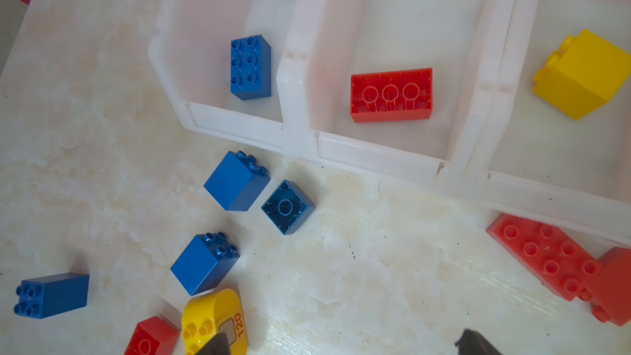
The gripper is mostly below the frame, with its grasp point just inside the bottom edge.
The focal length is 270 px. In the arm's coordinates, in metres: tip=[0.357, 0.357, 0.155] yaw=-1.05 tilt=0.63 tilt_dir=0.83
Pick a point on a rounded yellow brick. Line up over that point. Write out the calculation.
Rounded yellow brick: at (213, 313)
Going straight down, the gripper lands at: (378, 284)
Gap right in the image ≈ -0.130 m
Gap up in the image ≈ -0.022 m
Image right, in the arm's axes = (cos(yaw), sin(yaw)) = (cos(-1.05), sin(-1.05)) = (0.498, -0.867)
Image up, in the arm's axes = (-sin(yaw), cos(yaw)) = (0.867, 0.498)
Move = gap right × image right + gap up × image up = -0.130 × (0.498, -0.867) + (-0.022) × (0.867, 0.498) = (-0.084, 0.102) m
Goal = tip + move = (0.357, 0.357) + (-0.084, 0.102) = (0.273, 0.459) m
Length of the move = √((-0.084)² + 0.102²) = 0.132 m
Already lined up (within 0.02 m)? 0.132 ≥ 0.02, so no
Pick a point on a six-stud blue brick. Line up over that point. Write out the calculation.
Six-stud blue brick: at (250, 49)
Going straight down, the gripper lands at: (378, 284)
Gap right in the image ≈ -0.111 m
Gap up in the image ≈ 0.193 m
Image right, in the arm's axes = (cos(yaw), sin(yaw)) = (cos(-1.05), sin(-1.05)) = (0.498, -0.867)
Image up, in the arm's axes = (-sin(yaw), cos(yaw)) = (0.867, 0.498)
Move = gap right × image right + gap up × image up = -0.111 × (0.498, -0.867) + 0.193 × (0.867, 0.498) = (0.112, 0.192) m
Goal = tip + move = (0.357, 0.357) + (0.112, 0.192) = (0.469, 0.549) m
Length of the move = √(0.112² + 0.192²) = 0.222 m
Already lined up (within 0.02 m)? 0.222 ≥ 0.02, so no
